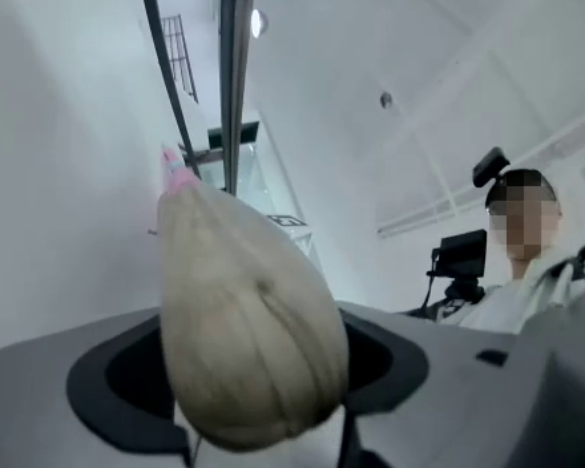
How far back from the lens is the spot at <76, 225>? 7.9 centimetres.
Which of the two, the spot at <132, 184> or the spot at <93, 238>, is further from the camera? The spot at <132, 184>.
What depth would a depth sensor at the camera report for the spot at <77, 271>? 7.5 centimetres.
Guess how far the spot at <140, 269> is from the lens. 15.1 centimetres.
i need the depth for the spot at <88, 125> 9.3 centimetres.
